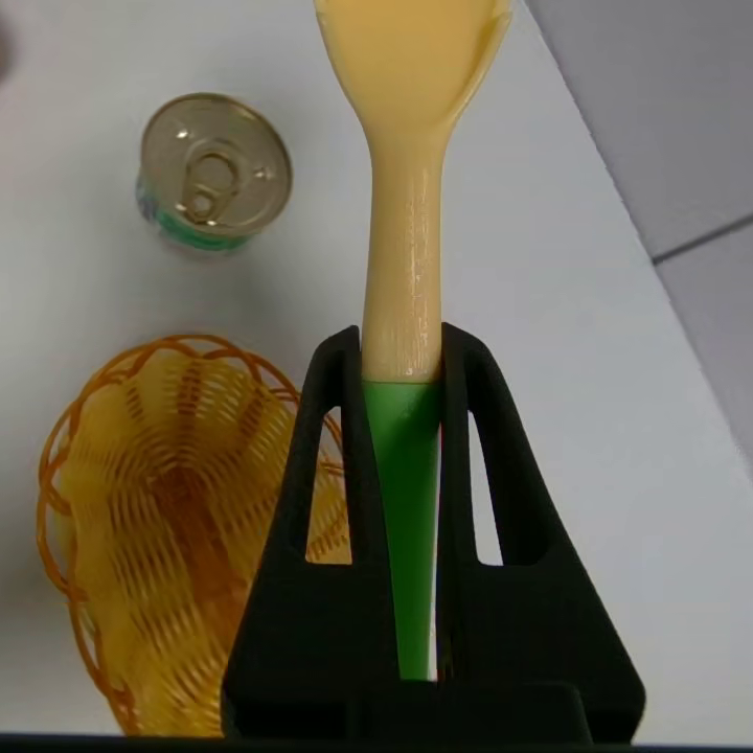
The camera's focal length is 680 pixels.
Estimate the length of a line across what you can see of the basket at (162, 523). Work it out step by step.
Real span ~ 12.7 cm
Opposite edges: (105, 697), (194, 336)
Span in the image = sqrt((194 - 105)**2 + (697 - 336)**2) = 372 px
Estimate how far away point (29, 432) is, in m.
0.27
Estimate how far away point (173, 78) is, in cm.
33.8
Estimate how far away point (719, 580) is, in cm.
41.8
